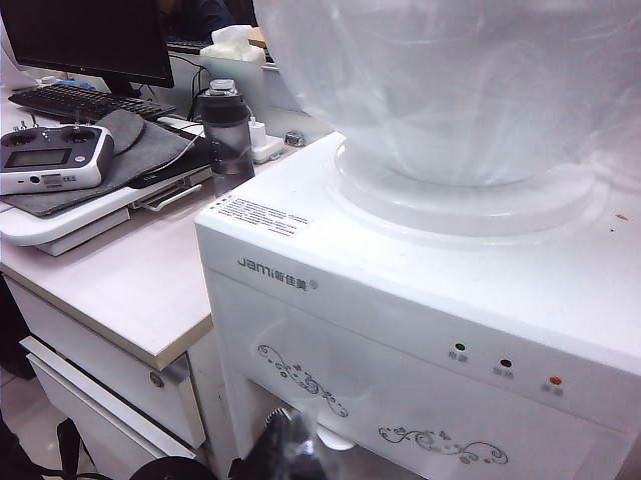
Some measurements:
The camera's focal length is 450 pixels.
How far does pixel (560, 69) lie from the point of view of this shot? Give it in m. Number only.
0.212
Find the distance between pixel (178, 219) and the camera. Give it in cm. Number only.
75.3
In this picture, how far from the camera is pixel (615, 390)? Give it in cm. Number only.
21.5
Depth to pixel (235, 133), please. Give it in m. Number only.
0.710
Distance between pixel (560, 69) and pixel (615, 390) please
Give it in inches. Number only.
6.0
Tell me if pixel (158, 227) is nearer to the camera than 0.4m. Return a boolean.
False
